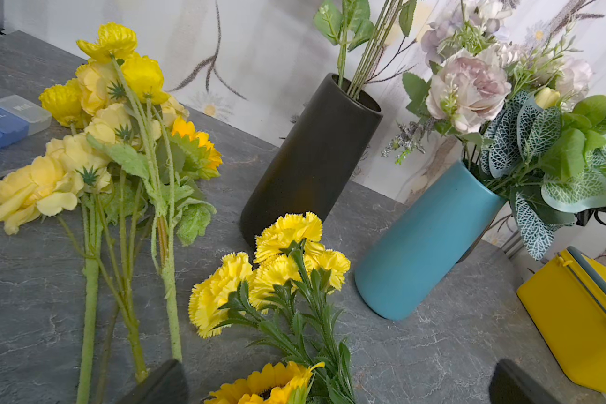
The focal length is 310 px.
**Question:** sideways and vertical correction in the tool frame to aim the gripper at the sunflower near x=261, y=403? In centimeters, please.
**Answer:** left by 5.1 cm and down by 13.0 cm

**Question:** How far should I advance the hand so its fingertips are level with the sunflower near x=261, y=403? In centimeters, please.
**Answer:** 7.3 cm

